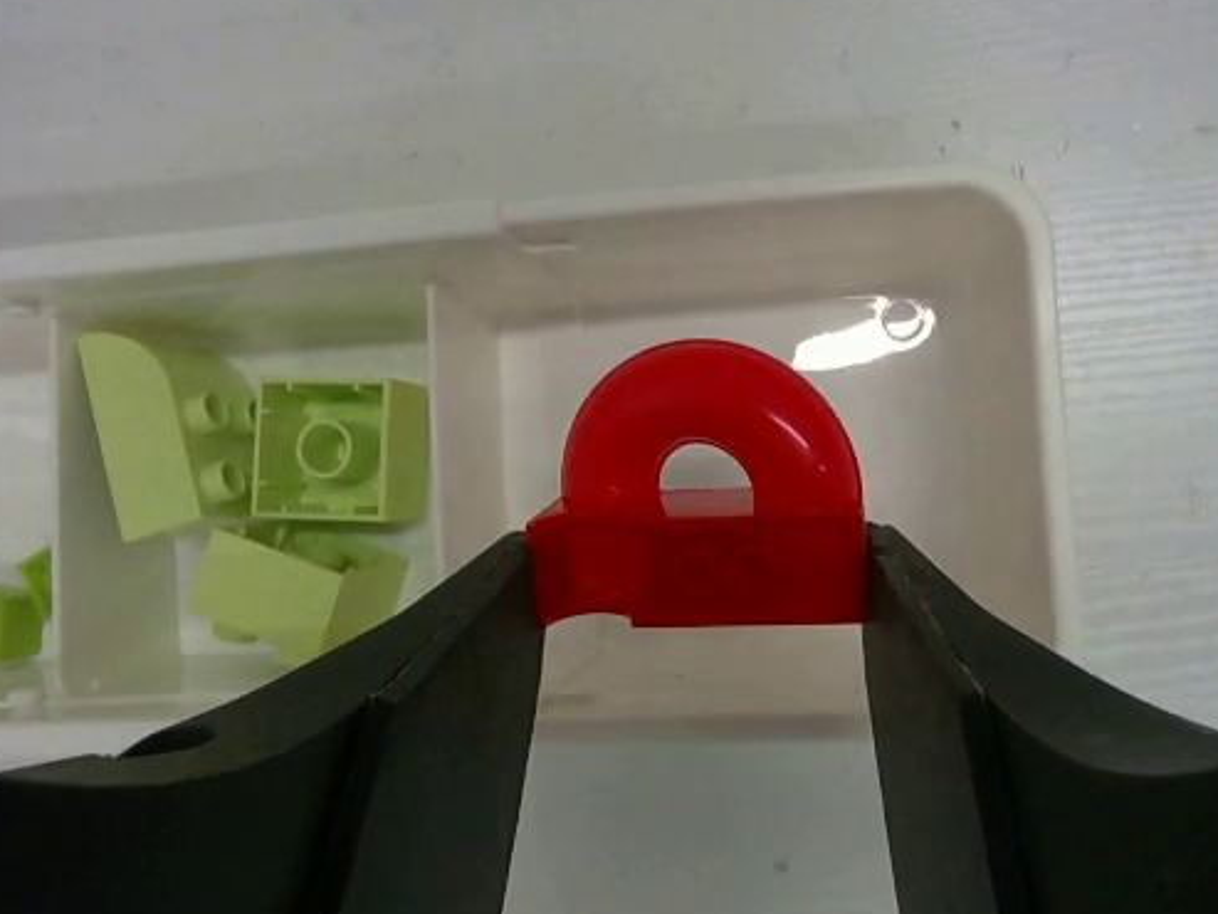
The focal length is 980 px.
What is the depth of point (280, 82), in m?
0.250
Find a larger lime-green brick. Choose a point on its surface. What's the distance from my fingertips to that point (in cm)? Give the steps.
Where the fingertips would meet: pixel (704, 551), depth ≈ 14.9 cm
Larger lime-green brick: pixel (176, 411), depth ≈ 20.8 cm
Ahead = object depth - fingertip depth = 20.8 - 14.9 = 5.9 cm
Right of the fingertips ≈ -11.5 cm
Down from the fingertips ≈ -2.2 cm
Straight-line distance = sqrt(ahead^2 + right^2 + down^2) = sqrt(5.9^2 + (-11.5)^2 + (-2.2)^2) = 13.1 cm
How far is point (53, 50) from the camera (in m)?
0.258
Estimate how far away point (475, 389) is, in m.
0.218
